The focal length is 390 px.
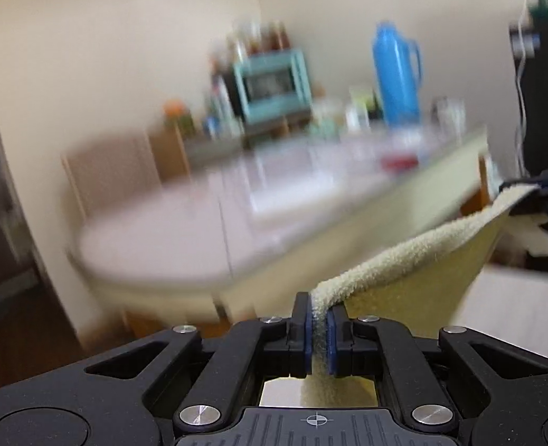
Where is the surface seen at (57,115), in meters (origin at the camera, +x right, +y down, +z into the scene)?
(-1.008, -0.470, 1.575)

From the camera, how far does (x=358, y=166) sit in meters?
0.869

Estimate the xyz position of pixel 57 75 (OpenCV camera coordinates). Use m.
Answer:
(-1.017, -0.657, 1.539)

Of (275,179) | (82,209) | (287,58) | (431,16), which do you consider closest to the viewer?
(275,179)

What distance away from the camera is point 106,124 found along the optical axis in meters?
1.716

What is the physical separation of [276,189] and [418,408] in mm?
644

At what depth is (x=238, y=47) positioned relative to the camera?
180.2cm

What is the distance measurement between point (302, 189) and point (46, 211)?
4.723ft

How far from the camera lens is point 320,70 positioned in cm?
191.0

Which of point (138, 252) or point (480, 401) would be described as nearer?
point (480, 401)

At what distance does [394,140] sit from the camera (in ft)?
3.229

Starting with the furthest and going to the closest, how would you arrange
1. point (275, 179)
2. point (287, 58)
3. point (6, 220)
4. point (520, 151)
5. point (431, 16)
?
1. point (6, 220)
2. point (287, 58)
3. point (431, 16)
4. point (520, 151)
5. point (275, 179)

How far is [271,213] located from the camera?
2.211 ft

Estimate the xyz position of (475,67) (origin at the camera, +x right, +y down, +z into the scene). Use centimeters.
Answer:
(79.9, -62.4, 135.2)

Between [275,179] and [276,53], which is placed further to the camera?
[276,53]

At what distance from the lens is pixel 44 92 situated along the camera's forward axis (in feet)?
4.988

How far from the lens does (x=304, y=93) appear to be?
6.610 ft

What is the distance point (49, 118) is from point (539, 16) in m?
1.962

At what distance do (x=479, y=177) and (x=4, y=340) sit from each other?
2.610 meters

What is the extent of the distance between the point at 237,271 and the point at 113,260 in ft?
0.958

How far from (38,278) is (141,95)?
182.1 centimetres

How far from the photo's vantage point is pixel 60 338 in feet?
6.133

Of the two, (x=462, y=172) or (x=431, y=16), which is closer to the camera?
(x=462, y=172)
